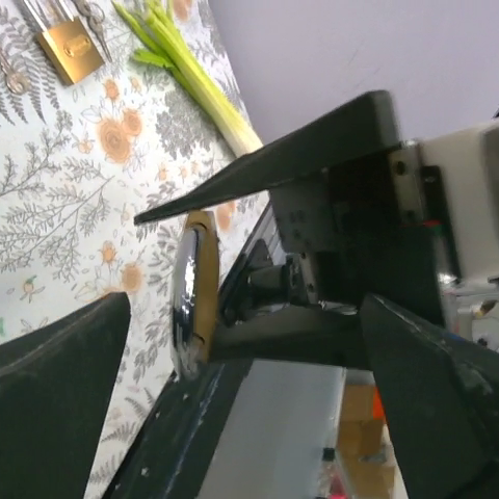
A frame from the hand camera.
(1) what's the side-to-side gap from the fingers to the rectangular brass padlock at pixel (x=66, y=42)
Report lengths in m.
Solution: left: 0.16
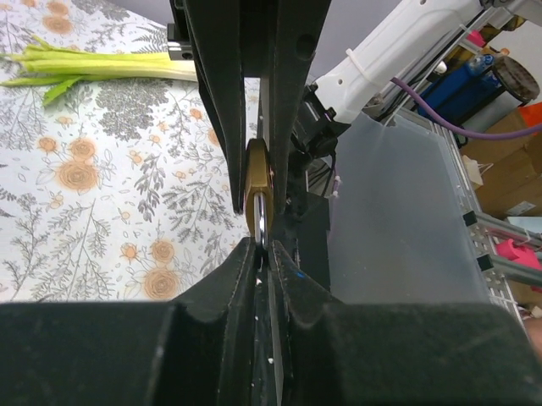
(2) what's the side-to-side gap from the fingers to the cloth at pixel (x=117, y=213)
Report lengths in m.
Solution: left: 0.18
